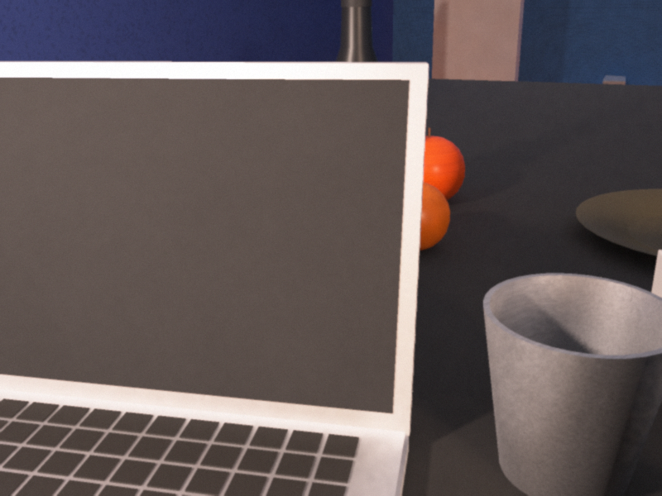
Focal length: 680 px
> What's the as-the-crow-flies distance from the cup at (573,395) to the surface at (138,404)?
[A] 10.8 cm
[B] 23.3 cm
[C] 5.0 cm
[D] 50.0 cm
[B] 23.3 cm
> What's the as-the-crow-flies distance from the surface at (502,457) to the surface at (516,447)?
2.0 cm
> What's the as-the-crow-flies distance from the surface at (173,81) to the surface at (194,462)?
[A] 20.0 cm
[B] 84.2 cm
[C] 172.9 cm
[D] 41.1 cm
[A] 20.0 cm
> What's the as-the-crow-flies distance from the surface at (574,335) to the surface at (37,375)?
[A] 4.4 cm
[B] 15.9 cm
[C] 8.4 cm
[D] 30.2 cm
[D] 30.2 cm
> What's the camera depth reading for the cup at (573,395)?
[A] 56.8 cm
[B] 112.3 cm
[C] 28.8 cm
[C] 28.8 cm
